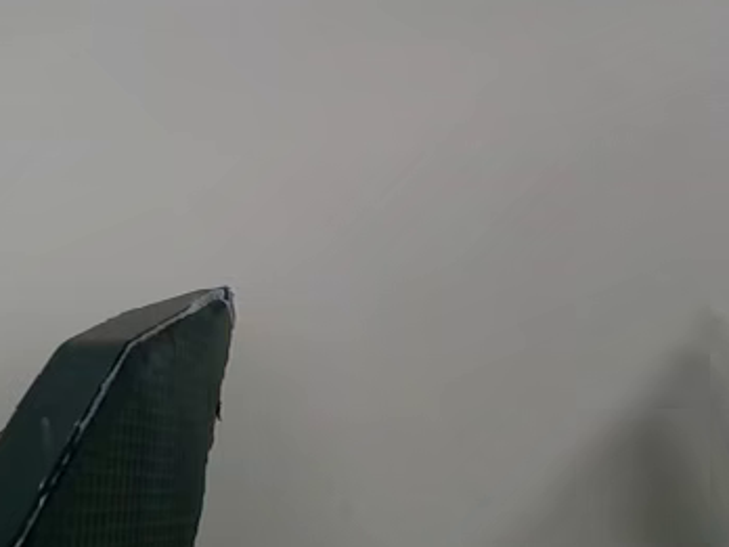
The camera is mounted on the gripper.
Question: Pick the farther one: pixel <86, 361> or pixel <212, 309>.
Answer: pixel <212, 309>

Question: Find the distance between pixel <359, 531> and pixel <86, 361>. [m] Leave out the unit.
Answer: 0.046

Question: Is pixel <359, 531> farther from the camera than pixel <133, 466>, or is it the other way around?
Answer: pixel <359, 531>

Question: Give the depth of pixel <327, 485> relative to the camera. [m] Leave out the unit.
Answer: 0.108

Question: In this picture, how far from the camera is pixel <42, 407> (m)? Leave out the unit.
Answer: 0.069

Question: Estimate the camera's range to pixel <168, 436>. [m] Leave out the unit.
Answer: 0.082

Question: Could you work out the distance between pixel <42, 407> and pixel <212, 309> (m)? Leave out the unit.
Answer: 0.028

